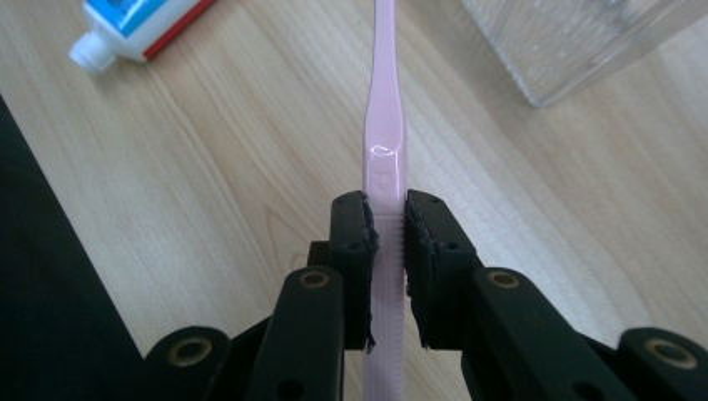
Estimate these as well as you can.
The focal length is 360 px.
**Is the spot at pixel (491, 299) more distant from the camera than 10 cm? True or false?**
False

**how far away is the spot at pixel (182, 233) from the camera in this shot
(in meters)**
0.202 m

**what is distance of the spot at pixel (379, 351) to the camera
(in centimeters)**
9.6 cm

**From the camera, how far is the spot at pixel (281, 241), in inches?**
7.8 in

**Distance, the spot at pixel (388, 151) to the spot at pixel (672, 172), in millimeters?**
184 mm

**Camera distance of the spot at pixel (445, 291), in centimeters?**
7.7 cm

